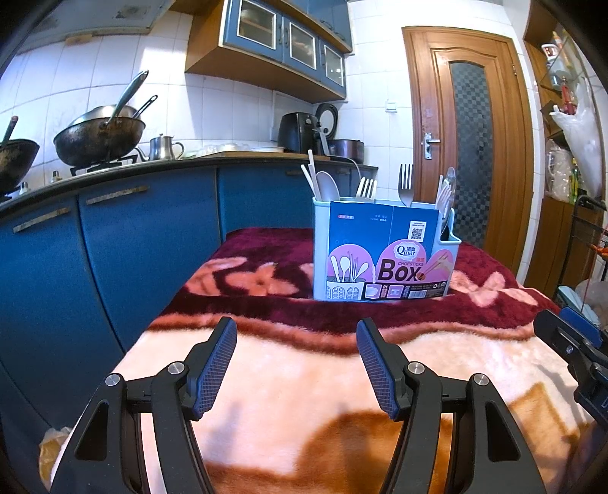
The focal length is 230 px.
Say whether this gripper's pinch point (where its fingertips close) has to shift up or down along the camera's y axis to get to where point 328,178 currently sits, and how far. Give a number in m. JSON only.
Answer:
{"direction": "up", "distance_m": 0.133}

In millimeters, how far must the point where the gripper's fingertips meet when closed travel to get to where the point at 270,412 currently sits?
70

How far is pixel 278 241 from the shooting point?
1.564ft

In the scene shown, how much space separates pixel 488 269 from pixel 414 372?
0.406 m

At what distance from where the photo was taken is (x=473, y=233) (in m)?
1.214

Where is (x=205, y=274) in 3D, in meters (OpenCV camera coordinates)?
(-0.143, 0.021, 0.338)

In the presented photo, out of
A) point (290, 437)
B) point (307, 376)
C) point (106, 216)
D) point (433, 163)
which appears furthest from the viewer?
point (433, 163)

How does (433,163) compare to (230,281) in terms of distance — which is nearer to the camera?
(230,281)

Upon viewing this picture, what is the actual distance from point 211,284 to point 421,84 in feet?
5.515

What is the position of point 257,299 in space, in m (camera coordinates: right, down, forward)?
(-0.049, 0.046, 0.272)

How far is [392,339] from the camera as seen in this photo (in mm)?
195

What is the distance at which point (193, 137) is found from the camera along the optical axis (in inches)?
37.22

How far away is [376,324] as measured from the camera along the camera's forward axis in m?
0.218

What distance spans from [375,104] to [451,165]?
67.4 cm

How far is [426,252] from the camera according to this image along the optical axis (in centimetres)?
23.9

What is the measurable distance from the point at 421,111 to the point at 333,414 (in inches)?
65.32

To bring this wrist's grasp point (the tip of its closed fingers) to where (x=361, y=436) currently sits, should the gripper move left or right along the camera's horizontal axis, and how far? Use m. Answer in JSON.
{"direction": "right", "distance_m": 0.040}

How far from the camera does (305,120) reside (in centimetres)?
110.9

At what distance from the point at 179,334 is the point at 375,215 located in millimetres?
232

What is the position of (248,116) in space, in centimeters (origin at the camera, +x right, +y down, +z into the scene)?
(-29.4, -83.4, 116.3)

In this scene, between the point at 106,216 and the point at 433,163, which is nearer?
the point at 106,216

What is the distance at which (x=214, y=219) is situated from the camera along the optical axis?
618 mm

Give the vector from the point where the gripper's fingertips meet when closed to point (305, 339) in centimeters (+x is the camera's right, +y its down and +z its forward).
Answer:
(0.6, 3.6, 7.3)

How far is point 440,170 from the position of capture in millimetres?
1217

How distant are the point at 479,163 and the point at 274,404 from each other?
1.620m

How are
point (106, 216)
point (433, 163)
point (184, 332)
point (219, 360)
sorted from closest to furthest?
point (219, 360), point (184, 332), point (106, 216), point (433, 163)

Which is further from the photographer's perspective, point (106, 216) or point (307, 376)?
point (106, 216)
